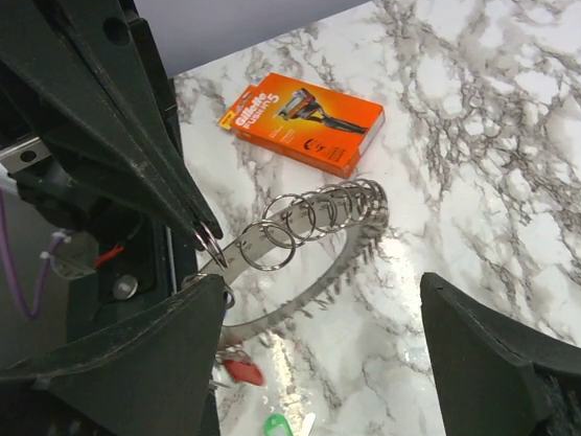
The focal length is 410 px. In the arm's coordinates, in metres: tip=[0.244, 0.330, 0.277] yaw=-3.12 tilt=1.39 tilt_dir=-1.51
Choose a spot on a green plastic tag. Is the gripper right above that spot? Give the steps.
Green plastic tag: pixel (277, 431)
Going straight down, the gripper lands at: (380, 388)
Error right in the image ≈ -0.097 m
Error up in the image ≈ -0.034 m
Image right, in the arm's axes = (cos(yaw), sin(yaw)) = (cos(-3.12), sin(-3.12)) = (-1.000, -0.022)
Image up, in the arm's axes = (-sin(yaw), cos(yaw)) = (0.022, -1.000)
Move = error right * image right + error up * image up = -0.097 * (-1.000, -0.022) + (-0.034) * (0.022, -1.000) = (0.096, 0.036) m
Target = tip + move = (0.244, 0.330) + (0.096, 0.036) = (0.340, 0.366) m
Length of the move = sqrt(0.096^2 + 0.036^2) = 0.103 m
Lined up (within 0.02 m)? 0.103 >= 0.02, so no
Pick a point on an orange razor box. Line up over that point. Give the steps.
Orange razor box: pixel (319, 127)
Going straight down, the gripper lands at: (380, 388)
Error right in the image ≈ -0.056 m
Error up in the image ≈ 0.298 m
Image right, in the arm's axes = (cos(yaw), sin(yaw)) = (cos(-3.12), sin(-3.12)) = (-1.000, -0.022)
Image up, in the arm's axes = (-sin(yaw), cos(yaw)) = (0.022, -1.000)
Move = error right * image right + error up * image up = -0.056 * (-1.000, -0.022) + 0.298 * (0.022, -1.000) = (0.063, -0.297) m
Target = tip + move = (0.244, 0.330) + (0.063, -0.297) = (0.307, 0.033) m
Length of the move = sqrt(0.063^2 + (-0.297)^2) = 0.304 m
Lined up to begin with (within 0.02 m)? 0.304 >= 0.02, so no
